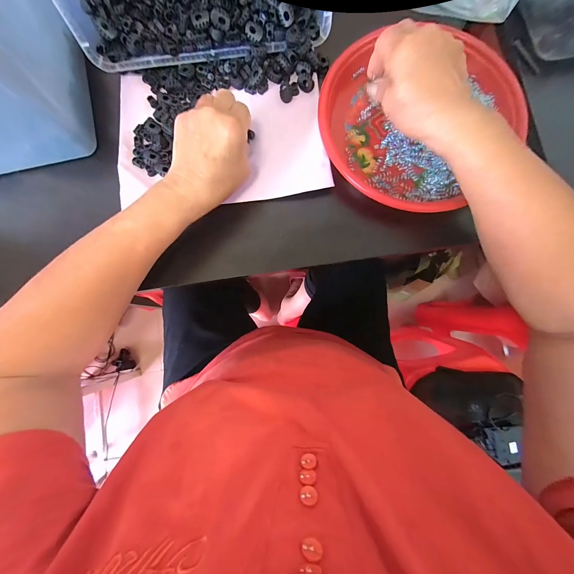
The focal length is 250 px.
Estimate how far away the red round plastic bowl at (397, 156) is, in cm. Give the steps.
Edge pixels: (317, 118), (529, 118)
Real span ≈ 26.2 cm
Span in pixels = 529 - 317 = 212 px
Distance = focal length × real span / span in pixels = 250 × 26.2 / 212 = 30.9 cm
